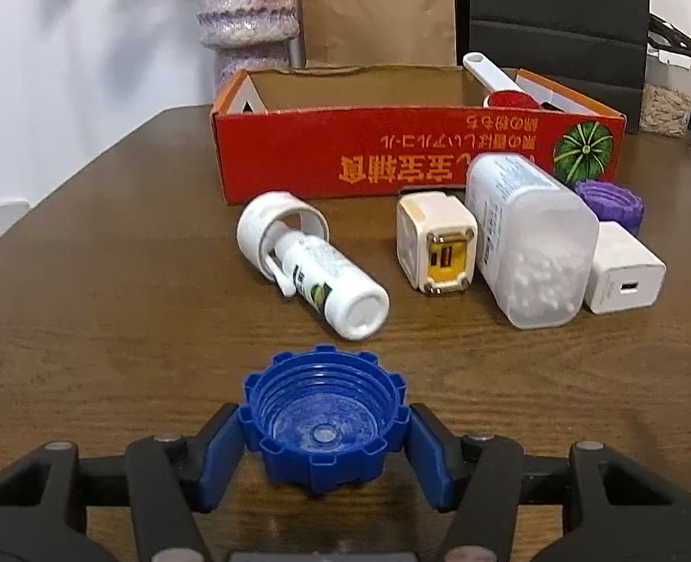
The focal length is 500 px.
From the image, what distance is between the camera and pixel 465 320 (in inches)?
9.58

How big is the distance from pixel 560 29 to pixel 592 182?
322mm

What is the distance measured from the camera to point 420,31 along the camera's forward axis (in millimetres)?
586

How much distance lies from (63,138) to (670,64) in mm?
975

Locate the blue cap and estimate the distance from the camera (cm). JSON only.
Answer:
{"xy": [324, 422], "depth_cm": 15.0}

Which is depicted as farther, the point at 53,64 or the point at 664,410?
the point at 53,64

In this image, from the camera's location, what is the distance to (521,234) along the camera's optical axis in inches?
8.30

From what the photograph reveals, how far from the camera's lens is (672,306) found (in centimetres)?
25.0

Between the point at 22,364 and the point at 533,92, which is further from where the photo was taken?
the point at 533,92

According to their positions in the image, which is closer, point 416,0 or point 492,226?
point 492,226

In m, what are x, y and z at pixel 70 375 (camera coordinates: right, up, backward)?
(-0.131, -0.045, -0.210)

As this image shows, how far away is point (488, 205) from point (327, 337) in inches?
4.05

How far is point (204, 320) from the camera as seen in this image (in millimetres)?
247

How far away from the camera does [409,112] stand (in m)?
0.34

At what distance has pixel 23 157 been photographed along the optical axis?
77.8 centimetres

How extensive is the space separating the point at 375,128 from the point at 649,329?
223 millimetres

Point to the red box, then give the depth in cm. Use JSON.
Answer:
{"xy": [416, 161], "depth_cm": 35.9}

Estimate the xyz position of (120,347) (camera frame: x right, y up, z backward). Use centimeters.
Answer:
(-11.1, -3.3, -22.8)

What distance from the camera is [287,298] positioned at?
10.33 inches
